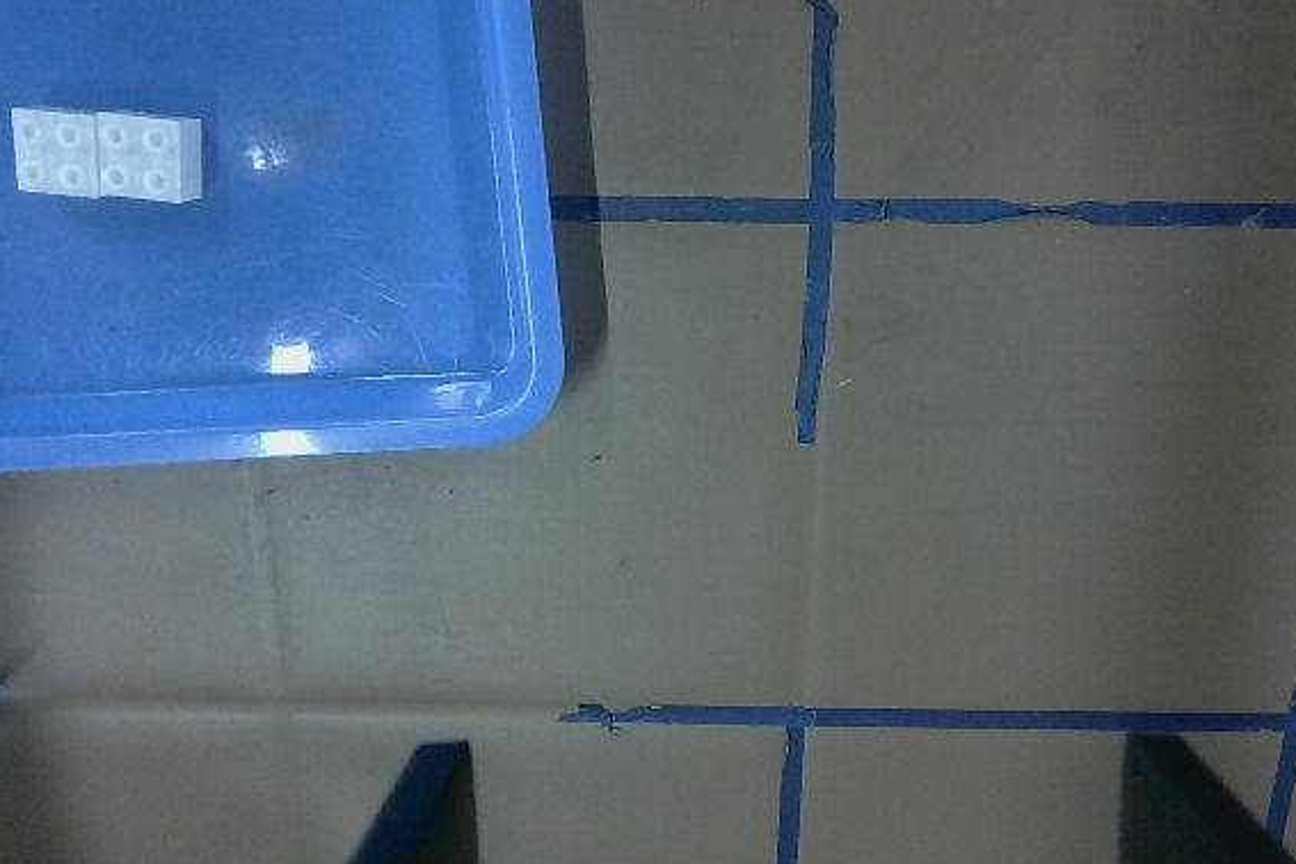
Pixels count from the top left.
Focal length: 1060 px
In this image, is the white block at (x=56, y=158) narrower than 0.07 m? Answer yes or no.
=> Yes.
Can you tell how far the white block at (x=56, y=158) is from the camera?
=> 0.411 m.
